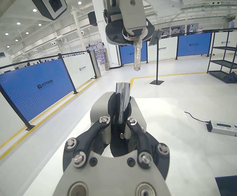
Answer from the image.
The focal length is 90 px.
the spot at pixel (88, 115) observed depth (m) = 0.60
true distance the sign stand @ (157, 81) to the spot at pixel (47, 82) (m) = 2.73
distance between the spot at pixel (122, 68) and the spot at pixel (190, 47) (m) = 3.38
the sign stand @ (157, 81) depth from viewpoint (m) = 2.34
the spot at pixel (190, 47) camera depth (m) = 3.93
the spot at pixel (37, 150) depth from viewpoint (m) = 1.16
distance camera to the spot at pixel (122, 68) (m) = 4.92
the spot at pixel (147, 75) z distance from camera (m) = 2.97
